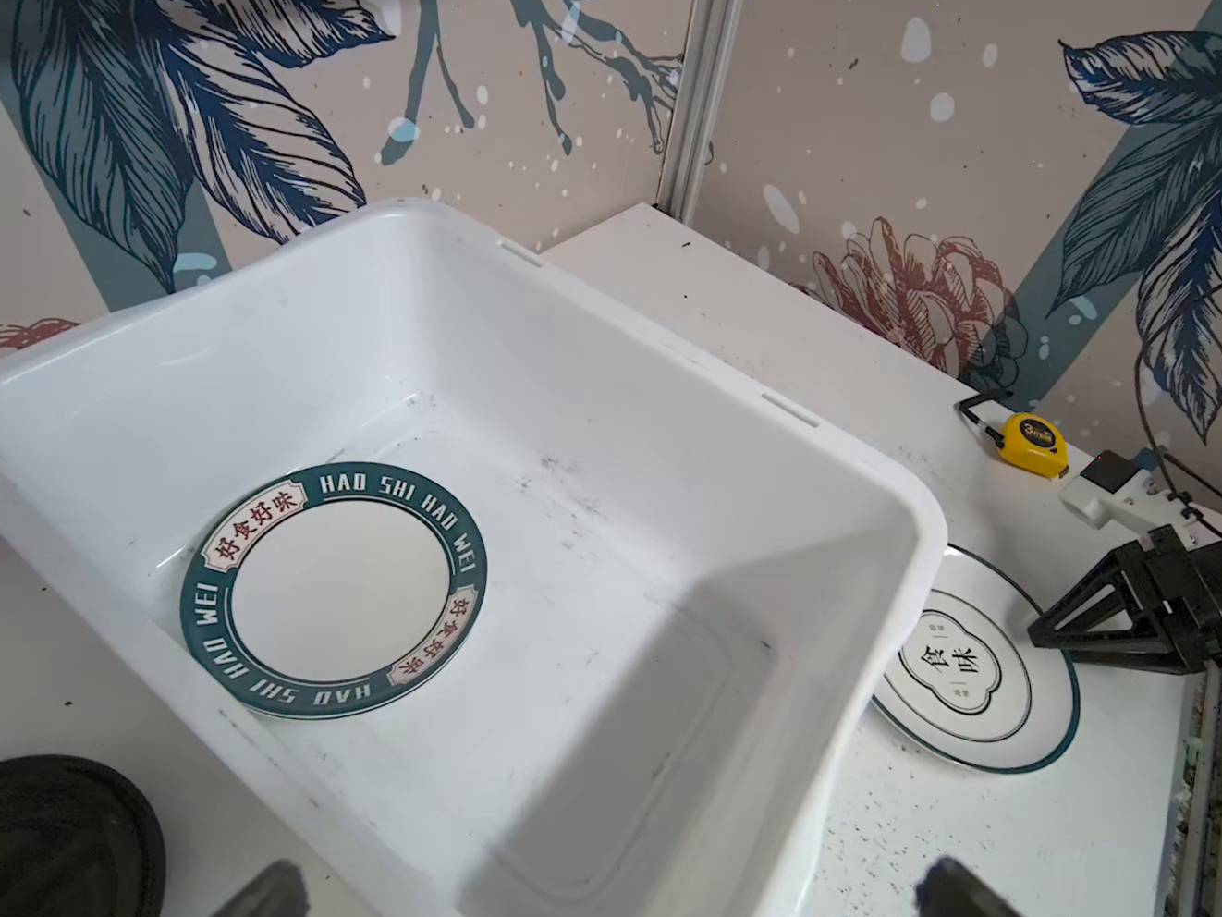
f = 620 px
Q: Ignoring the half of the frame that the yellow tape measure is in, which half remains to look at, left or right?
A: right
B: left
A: B
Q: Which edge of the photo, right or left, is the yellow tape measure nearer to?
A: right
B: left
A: A
